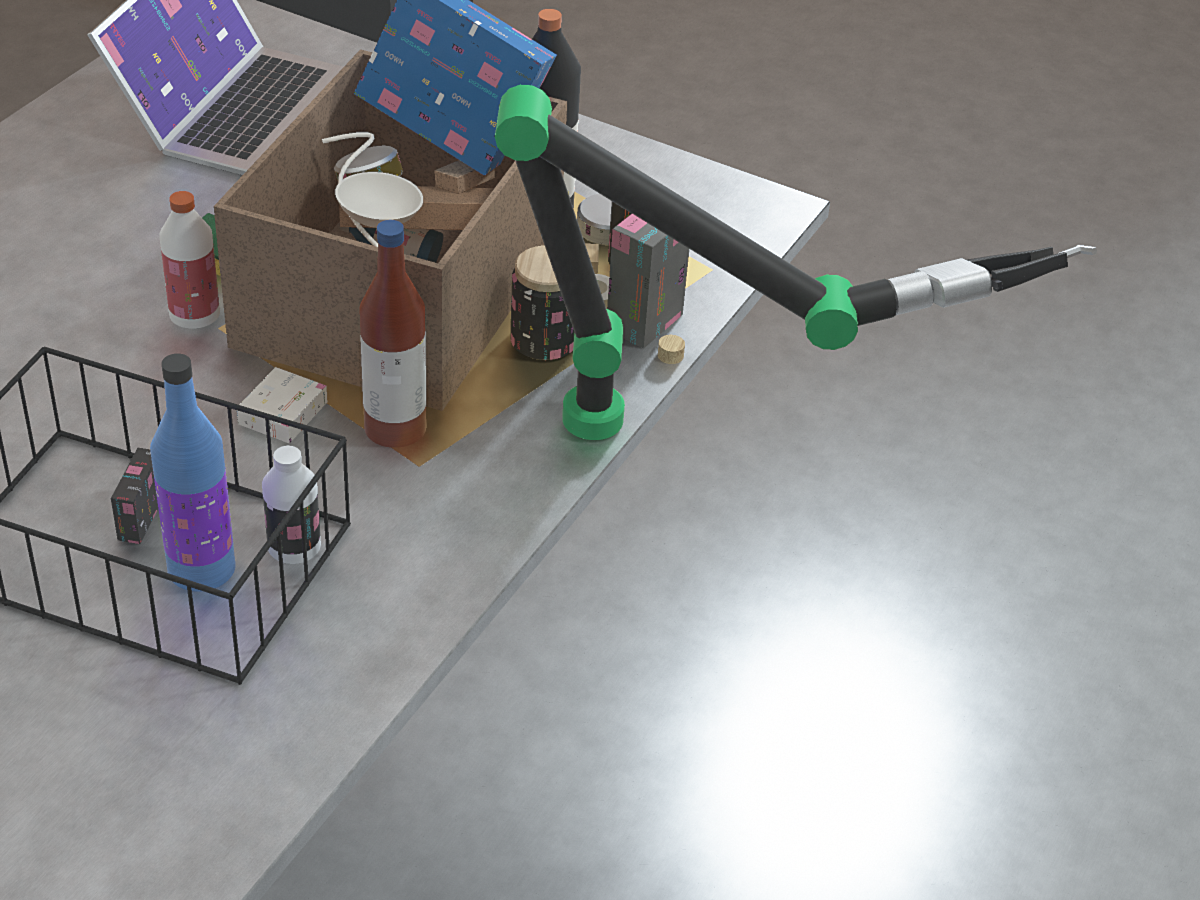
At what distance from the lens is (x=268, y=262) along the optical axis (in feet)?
7.73

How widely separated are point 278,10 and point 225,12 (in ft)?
0.60

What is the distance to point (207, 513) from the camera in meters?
2.09

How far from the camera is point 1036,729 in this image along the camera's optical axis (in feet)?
10.86

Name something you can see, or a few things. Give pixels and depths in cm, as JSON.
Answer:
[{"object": "cylinder", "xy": [671, 349], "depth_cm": 249.0}, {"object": "bottle", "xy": [393, 347], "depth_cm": 225.0}]

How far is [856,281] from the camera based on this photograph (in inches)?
166.10

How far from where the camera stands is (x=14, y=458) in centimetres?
230.8

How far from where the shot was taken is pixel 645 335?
2507 mm

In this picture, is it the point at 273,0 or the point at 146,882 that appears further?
the point at 273,0

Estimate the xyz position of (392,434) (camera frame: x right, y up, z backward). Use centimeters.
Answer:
(-25.1, 1.9, -234.2)

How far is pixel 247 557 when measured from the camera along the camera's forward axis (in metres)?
2.21

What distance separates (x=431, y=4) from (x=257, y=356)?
49.7 cm

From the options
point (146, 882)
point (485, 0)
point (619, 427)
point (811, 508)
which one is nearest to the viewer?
point (146, 882)

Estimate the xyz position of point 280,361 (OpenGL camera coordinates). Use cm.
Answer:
(-40.5, 11.2, -246.0)

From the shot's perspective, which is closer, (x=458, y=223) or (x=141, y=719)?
(x=141, y=719)

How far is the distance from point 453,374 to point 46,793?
0.74 metres

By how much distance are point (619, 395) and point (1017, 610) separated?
4.540 ft

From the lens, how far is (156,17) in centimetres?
280.4
